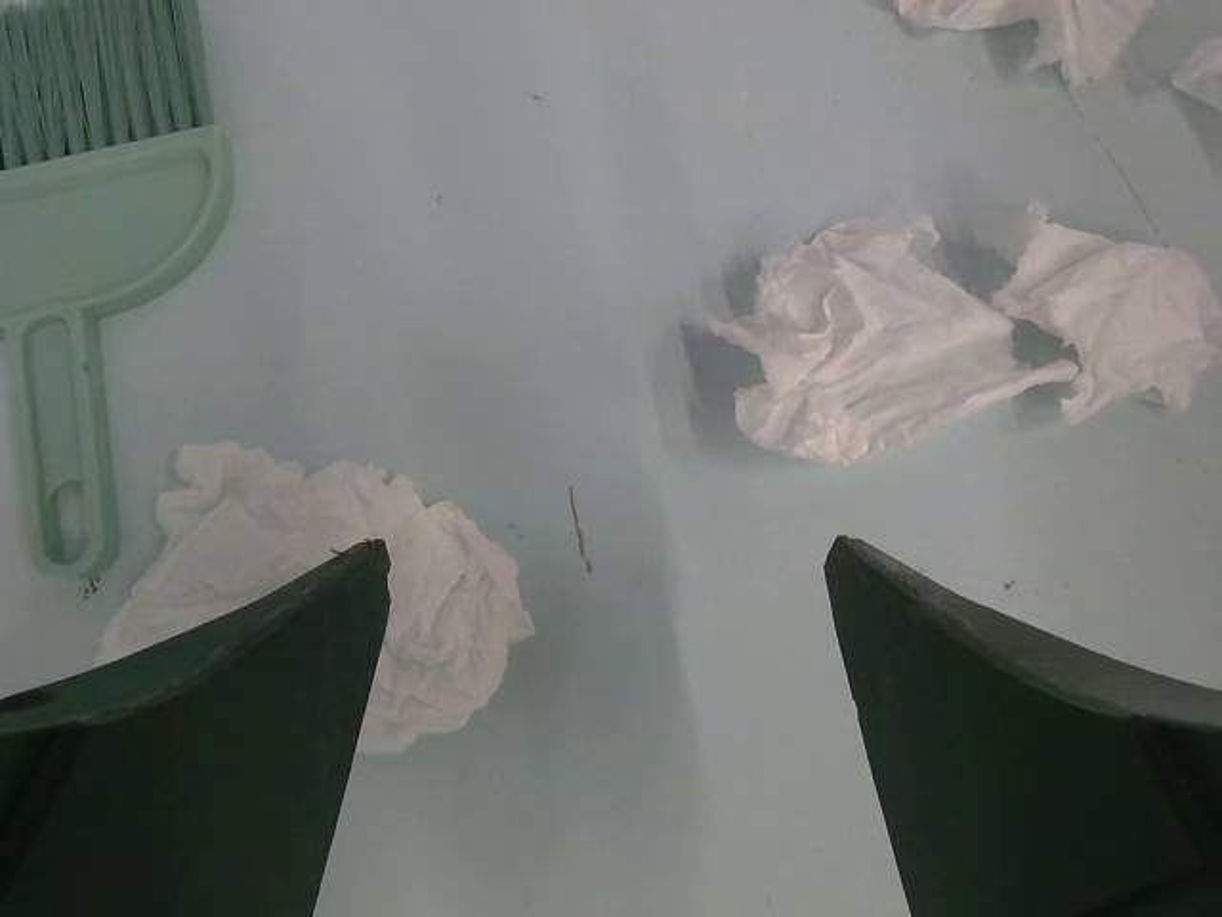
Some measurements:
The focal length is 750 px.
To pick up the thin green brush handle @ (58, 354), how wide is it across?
Approximately 2.5 cm

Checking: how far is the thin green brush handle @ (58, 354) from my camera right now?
Approximately 22.1 cm

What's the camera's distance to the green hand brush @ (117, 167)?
Approximately 23.1 cm

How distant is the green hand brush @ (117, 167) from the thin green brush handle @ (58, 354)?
Approximately 6.2 cm

